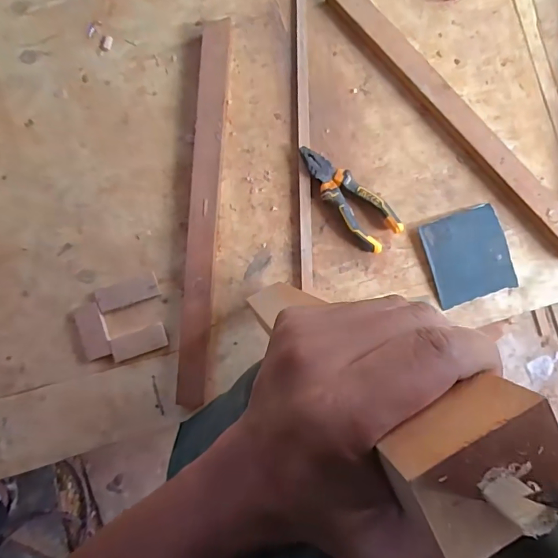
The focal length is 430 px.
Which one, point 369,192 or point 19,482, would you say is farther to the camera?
point 19,482

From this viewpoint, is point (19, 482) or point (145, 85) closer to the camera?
point (145, 85)

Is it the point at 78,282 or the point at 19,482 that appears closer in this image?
the point at 78,282

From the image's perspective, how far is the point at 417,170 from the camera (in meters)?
0.554

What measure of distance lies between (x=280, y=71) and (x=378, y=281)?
0.962 ft

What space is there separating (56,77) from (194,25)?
0.617 feet

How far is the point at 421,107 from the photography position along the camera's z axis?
0.550 meters

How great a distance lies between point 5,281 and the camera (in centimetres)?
53.4

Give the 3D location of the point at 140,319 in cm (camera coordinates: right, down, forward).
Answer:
(-17.1, 4.9, 53.3)

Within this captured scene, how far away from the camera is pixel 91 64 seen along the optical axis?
1.803 feet

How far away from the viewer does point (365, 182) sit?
548mm

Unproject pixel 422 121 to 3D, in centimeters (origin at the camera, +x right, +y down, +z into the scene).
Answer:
(18.3, -20.1, 55.3)

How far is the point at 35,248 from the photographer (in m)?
0.547

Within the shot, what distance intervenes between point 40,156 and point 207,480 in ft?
1.669

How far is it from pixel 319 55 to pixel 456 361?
0.517 metres

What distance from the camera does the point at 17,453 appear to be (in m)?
0.517

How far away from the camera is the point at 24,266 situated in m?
0.538

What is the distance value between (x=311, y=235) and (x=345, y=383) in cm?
41.3

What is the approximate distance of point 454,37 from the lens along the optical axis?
0.555m

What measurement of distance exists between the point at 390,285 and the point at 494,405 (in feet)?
1.402

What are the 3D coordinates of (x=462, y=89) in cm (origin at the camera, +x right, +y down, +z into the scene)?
(23.5, -24.3, 55.6)
